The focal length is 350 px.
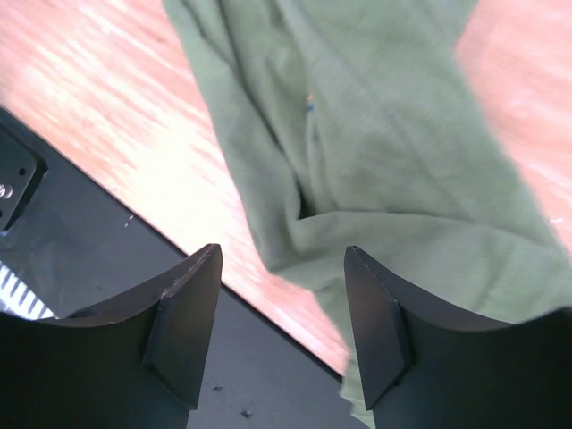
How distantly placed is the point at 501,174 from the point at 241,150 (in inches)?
6.16

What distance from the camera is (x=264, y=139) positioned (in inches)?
9.05

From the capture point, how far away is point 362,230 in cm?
21.1

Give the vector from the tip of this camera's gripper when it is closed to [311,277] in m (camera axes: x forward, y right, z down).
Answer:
(0.070, 0.018, 0.022)

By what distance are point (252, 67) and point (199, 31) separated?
0.05 m

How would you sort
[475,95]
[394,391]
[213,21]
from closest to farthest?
[394,391] < [475,95] < [213,21]

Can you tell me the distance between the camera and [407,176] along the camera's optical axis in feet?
0.67

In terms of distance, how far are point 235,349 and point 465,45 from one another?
23.4 centimetres

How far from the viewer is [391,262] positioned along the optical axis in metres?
0.21

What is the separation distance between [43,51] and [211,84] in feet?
0.50

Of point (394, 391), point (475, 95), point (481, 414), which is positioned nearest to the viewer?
point (481, 414)

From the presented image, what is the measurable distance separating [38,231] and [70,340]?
28.0 centimetres

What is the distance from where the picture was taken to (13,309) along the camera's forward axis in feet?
0.91

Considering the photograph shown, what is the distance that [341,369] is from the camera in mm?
218

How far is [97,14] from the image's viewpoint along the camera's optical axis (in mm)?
263

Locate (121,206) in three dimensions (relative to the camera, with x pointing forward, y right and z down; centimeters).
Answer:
(25.7, -12.3, -0.5)

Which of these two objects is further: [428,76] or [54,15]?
[54,15]

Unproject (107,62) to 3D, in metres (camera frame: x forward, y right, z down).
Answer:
(0.261, -0.135, -0.115)

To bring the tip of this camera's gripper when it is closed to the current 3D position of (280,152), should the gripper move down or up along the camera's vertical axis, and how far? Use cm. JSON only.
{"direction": "up", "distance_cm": 5.8}

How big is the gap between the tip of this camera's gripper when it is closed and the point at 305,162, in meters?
0.09

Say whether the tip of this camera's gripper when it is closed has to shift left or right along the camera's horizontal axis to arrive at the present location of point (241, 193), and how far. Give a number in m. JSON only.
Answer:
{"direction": "left", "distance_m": 0.028}

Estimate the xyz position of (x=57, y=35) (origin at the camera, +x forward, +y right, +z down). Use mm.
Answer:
(273, -181, -141)

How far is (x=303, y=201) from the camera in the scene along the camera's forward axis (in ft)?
0.74

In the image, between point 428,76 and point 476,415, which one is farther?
point 428,76

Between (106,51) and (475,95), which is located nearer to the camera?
(475,95)

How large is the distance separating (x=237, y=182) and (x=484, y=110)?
15.5 cm

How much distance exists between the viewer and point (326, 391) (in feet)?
0.72
